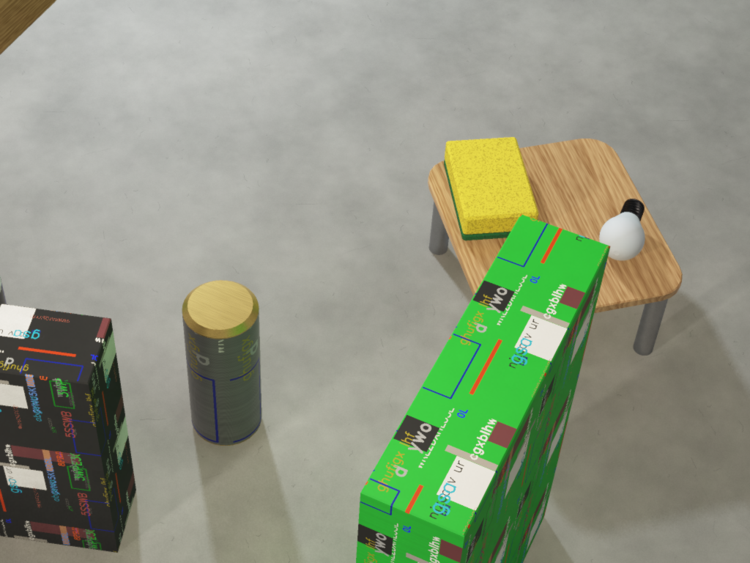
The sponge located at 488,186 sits 110 cm from the camera.
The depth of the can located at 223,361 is 98 cm.
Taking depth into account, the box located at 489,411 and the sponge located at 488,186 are 39 cm apart.
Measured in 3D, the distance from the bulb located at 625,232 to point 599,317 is 12 cm.
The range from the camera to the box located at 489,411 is 73 cm.
